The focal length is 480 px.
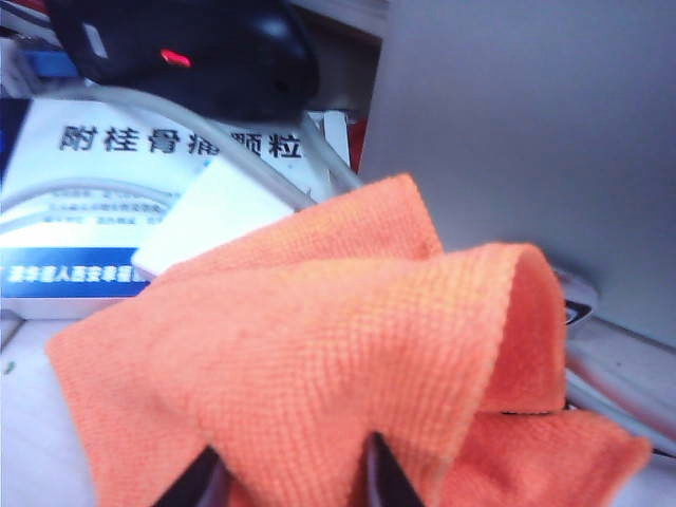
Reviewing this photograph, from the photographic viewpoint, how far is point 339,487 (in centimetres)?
8.7

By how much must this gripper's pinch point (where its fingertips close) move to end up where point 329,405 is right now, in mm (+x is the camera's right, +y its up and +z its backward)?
(6, 9, 8)

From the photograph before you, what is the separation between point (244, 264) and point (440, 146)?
7.9 centimetres

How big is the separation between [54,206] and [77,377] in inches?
3.03

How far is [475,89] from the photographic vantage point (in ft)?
0.476

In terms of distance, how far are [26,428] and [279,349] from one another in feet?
0.440

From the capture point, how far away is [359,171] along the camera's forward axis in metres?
0.198

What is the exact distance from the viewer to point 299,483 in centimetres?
8.4

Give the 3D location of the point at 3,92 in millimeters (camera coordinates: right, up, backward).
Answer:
(-153, 72, -215)

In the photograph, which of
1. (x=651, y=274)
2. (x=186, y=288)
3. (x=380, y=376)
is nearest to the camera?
(x=380, y=376)

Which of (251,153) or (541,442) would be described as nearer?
(541,442)

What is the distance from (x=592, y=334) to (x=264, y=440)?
0.173 m

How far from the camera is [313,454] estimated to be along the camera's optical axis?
8.6 centimetres

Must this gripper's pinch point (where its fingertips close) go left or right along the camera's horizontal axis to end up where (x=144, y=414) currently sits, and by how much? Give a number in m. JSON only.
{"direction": "left", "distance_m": 0.045}

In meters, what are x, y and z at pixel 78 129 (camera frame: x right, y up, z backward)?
(-0.114, 0.053, -0.207)

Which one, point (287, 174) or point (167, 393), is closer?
point (167, 393)

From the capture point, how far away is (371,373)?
0.294 feet

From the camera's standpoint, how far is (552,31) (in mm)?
123

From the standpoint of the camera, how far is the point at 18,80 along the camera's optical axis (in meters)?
0.222

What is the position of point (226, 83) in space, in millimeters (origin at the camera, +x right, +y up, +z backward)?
(-49, 69, -199)

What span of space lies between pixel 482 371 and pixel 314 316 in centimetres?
3.3

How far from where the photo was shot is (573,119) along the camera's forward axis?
0.141 meters

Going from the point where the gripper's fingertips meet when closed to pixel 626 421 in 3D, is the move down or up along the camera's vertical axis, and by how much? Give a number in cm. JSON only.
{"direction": "down", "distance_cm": 2.6}

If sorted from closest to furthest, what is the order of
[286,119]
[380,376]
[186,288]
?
[380,376] → [186,288] → [286,119]

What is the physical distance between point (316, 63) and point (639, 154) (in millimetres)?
121

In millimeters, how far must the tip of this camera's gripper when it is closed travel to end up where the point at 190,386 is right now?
25

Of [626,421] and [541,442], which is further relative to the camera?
[626,421]
